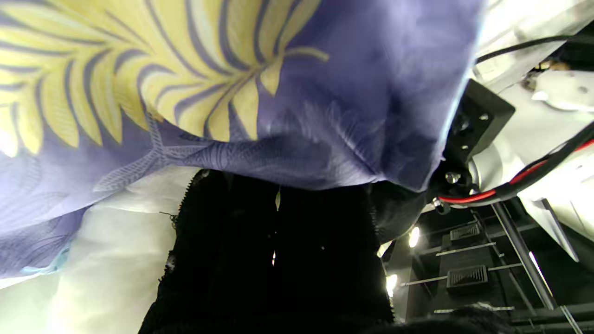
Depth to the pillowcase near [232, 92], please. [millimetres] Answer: 70 mm
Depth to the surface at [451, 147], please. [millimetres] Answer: 195 mm
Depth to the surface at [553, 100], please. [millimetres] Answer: 203 mm
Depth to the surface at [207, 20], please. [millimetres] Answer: 61 mm
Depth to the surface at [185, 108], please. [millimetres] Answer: 72 mm
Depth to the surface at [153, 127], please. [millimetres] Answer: 75 mm
